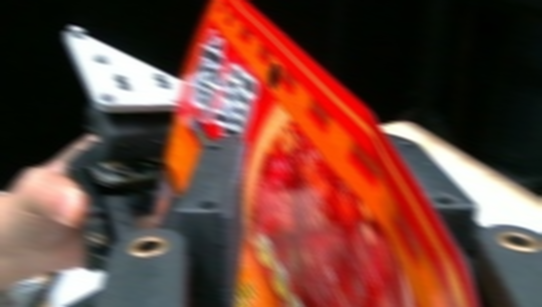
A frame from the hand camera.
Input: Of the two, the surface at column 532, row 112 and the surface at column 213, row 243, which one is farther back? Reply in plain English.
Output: The surface at column 532, row 112, by depth.
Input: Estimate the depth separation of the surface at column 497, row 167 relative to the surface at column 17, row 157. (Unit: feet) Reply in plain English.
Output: Around 1.8 feet deeper.
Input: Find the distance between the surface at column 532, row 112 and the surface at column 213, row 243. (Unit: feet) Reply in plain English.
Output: Roughly 5.9 feet in a straight line.
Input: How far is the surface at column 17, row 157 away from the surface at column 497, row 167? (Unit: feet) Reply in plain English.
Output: Best guess: 5.5 feet.
